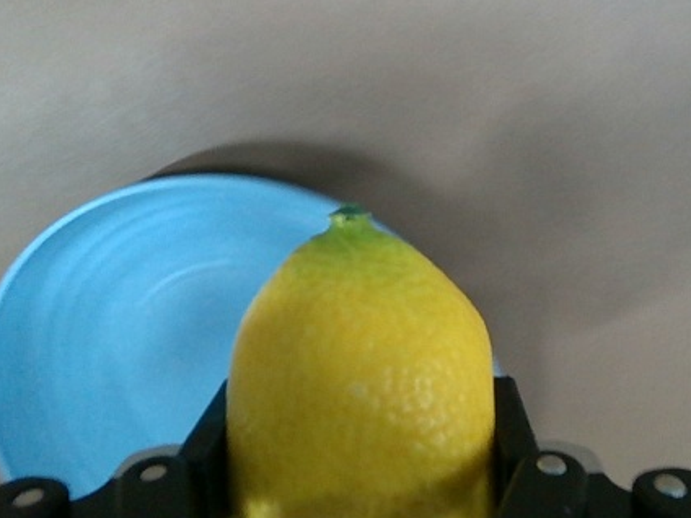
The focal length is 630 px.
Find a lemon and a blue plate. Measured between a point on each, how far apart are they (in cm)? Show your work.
Lemon: at (359, 391), depth ≈ 11.5 cm
Blue plate: at (98, 341), depth ≈ 24.8 cm
Offset in the image plane ≈ 11.7 cm
Depth offset = 24.8 - 11.5 = 13.3 cm
Total distance = √(offset in the image plane² + depth offset²) = √(11.7² + 13.3²) = 17.7 cm
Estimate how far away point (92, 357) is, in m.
0.249
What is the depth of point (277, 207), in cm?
22.0
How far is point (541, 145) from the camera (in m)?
0.221
